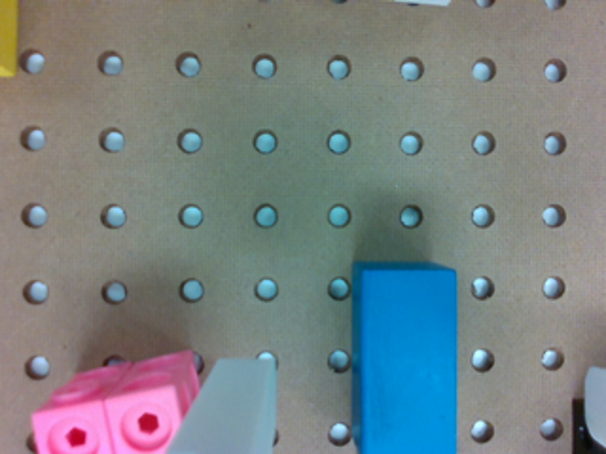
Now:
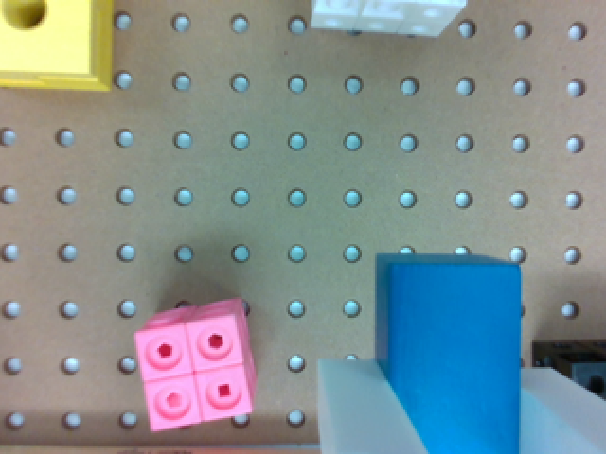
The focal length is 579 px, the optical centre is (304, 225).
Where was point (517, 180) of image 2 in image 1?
[552, 191]
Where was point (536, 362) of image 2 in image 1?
[580, 426]
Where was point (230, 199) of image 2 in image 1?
[177, 219]
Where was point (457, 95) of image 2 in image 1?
[473, 81]
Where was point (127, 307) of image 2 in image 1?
[38, 364]
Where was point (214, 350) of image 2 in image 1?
[146, 436]
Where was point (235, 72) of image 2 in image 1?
[183, 51]
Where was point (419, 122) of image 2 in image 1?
[424, 116]
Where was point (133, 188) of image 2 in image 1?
[45, 205]
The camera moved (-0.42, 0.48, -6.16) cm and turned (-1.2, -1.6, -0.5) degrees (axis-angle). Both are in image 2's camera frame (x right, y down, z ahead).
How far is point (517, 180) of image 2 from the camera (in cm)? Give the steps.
Same point in image 1: (552, 191)
Lens distortion: small
Without the rotation = (552, 191) rotated by (1.2, 1.6, 0.5) degrees = (572, 181)
Disparity in x = 572 - 517 = 55 px
Pixels from centre = 572 - 304 = 268 px
Depth = (focal length * move right - pixels from centre * move ahead) / disparity = (579 * (-0.42) - 268 * (-6.16)) / 55 = (-243.18 - (-1650.88)) / 55 = 1407.7 / 55 = 25.6 cm
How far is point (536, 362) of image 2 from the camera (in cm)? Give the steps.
Same point in image 1: (580, 426)
Lens distortion: small
Without the rotation = (580, 426) rotated by (1.2, 1.6, 0.5) degrees = (596, 418)
Disparity in x = 596 - 536 = 60 px
Pixels from centre = 596 - 304 = 292 px
Depth = (focal length * move right - pixels from centre * move ahead) / disparity = (579 * (-0.42) - 292 * (-6.16)) / 60 = (-243.18 - (-1798.72)) / 60 = 1555.54 / 60 = 25.9 cm
